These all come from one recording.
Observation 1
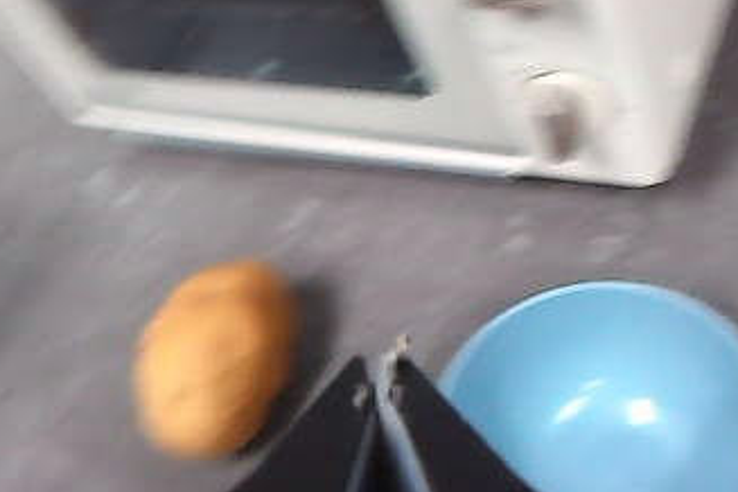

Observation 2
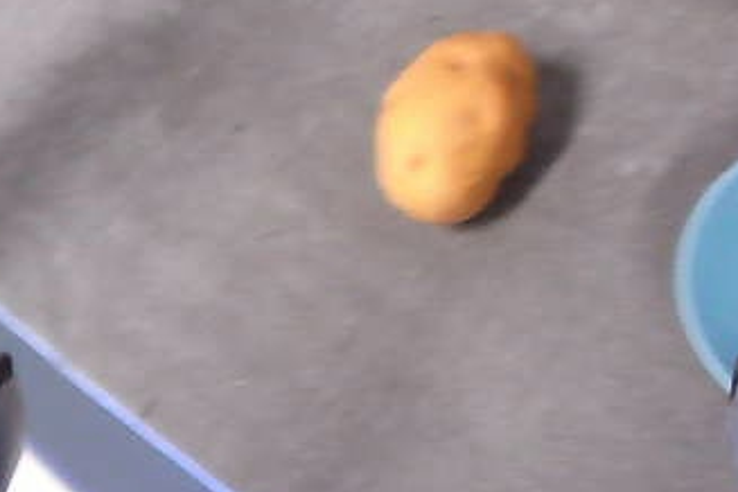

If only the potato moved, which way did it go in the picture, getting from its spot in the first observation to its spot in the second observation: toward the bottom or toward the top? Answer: Toward the top.
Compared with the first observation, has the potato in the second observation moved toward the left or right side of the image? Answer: Right.
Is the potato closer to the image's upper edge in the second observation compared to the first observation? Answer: Yes.
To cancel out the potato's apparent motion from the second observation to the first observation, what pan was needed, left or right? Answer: Left.
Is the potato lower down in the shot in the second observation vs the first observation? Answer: No.
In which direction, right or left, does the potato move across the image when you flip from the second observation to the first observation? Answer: Left.
